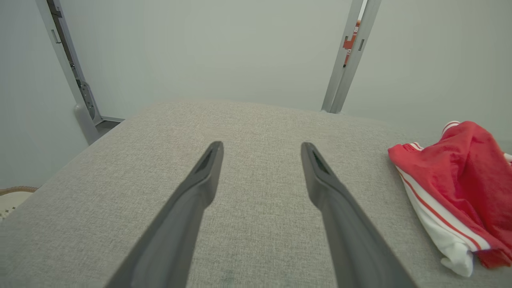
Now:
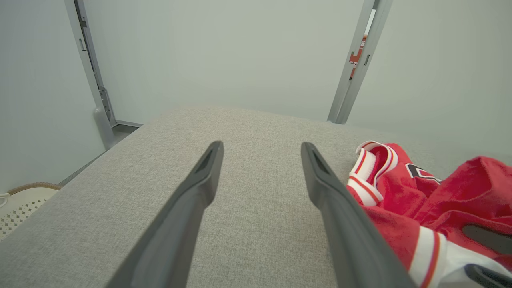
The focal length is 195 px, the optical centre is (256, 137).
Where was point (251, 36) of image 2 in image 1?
[239, 22]
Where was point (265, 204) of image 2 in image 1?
[253, 207]
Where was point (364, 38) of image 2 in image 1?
[357, 24]
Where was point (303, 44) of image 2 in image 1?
[294, 29]
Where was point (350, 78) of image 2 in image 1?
[344, 66]
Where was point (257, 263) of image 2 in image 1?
[243, 277]
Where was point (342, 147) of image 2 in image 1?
[337, 138]
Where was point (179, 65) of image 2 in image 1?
[163, 55]
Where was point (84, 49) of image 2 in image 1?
[58, 41]
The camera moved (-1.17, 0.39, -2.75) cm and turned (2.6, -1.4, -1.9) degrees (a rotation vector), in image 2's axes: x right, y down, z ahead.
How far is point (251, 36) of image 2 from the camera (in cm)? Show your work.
Same point in image 1: (239, 22)
Lens distortion: small
With the camera's turn undone = (239, 22) rotated by (-2.6, 1.4, 1.9) degrees = (248, 33)
Shift in x = 248 − 251 = -3 px, too small to triangulate
Estimated depth ≈ 65.6 cm
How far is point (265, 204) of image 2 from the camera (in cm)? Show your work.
Same point in image 1: (253, 207)
Lens distortion: small
With the camera's turn undone = (253, 207) rotated by (-2.6, 1.4, 1.9) degrees = (255, 217)
Shift in y = 217 − 204 = 13 px
Pixels from centre = 217 − 137 = 80 px
Depth = (focal length × move down − pixels from centre × move ahead) ÷ shift = (195 × 0.39 − 80 × (-2.75)) ÷ 13 = (76.05 − (-220)) ÷ 13 = 296.05 ÷ 13 = 22.8 cm
